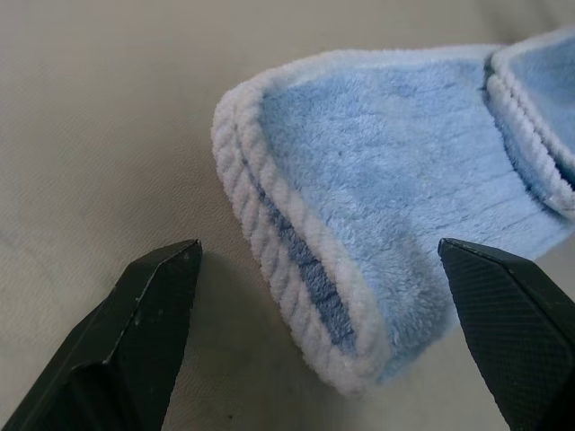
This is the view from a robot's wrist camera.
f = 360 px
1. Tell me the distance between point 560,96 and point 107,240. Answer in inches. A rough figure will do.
8
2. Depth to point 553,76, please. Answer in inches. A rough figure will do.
7
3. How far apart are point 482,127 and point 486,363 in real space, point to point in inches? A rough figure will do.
4
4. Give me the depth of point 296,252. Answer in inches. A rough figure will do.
4
